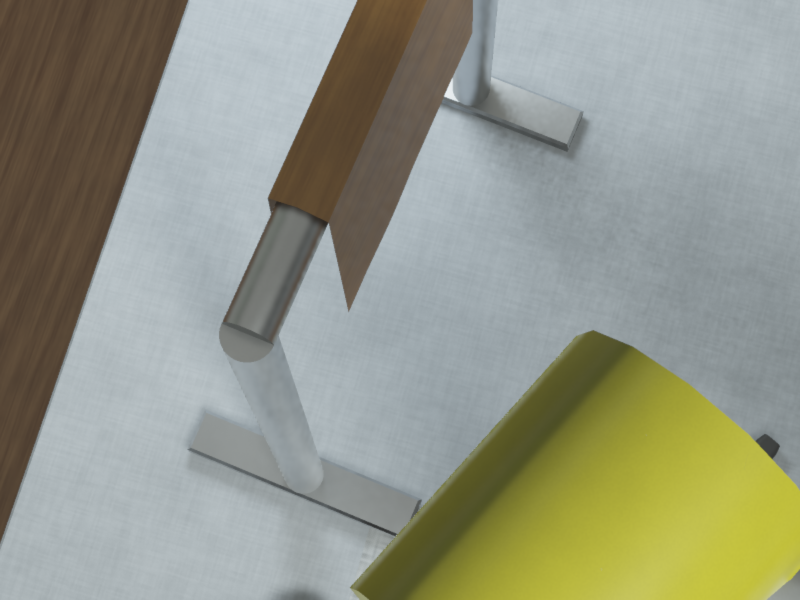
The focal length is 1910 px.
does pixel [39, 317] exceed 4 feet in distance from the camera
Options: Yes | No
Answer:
Yes
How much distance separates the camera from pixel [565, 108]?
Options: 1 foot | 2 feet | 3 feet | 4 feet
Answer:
4 feet
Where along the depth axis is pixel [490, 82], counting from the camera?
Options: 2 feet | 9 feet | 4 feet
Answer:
4 feet
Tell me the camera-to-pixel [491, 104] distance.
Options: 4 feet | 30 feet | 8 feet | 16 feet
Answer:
4 feet
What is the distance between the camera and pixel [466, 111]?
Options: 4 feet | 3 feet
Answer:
4 feet
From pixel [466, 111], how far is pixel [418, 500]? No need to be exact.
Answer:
1 foot.
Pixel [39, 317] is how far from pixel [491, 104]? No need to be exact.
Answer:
3 feet.
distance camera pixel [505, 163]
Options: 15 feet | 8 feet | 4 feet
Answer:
4 feet
